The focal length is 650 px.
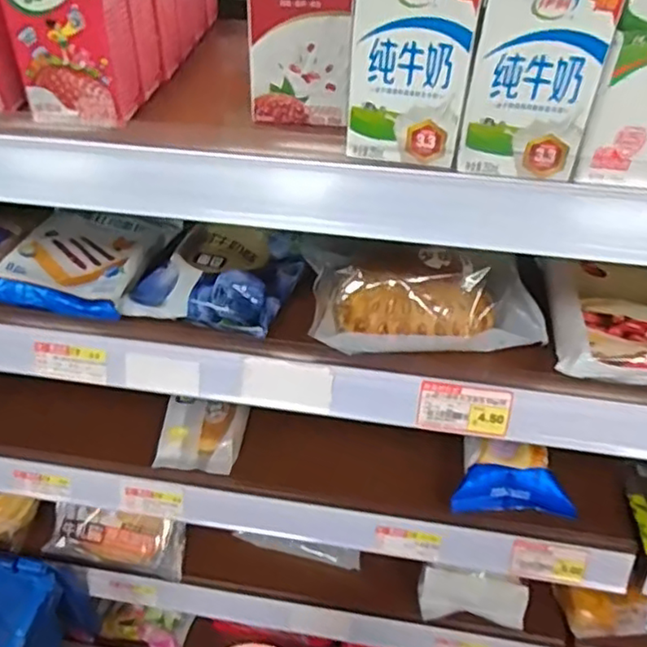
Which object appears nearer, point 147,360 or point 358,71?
point 358,71

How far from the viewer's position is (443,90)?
374 mm

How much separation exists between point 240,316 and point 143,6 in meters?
0.225

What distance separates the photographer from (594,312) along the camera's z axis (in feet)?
1.674

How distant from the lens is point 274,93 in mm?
435

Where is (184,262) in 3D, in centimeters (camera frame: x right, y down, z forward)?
(-11.6, -5.0, 53.8)

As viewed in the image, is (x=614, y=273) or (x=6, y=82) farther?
(x=614, y=273)

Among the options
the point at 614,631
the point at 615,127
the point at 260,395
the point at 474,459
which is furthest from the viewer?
the point at 614,631

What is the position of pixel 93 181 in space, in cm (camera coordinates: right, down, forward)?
(-15.5, -9.5, 43.3)

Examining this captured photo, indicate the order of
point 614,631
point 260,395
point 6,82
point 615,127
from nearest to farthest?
point 615,127 < point 6,82 < point 260,395 < point 614,631

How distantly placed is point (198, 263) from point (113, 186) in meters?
0.122

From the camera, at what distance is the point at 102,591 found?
82.4cm

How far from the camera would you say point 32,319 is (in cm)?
53.2

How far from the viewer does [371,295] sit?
0.514 m

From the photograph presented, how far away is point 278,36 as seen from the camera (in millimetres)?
412

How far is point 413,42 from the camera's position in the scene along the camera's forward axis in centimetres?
36.3

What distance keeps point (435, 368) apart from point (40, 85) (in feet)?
1.151

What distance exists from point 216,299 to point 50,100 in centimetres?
18.2

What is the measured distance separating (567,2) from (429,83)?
7.7cm

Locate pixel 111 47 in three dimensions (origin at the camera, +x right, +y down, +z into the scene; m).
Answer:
(-0.132, -0.171, 0.407)

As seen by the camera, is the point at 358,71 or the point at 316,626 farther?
the point at 316,626

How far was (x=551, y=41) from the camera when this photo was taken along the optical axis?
34.6 cm

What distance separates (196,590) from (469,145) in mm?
657
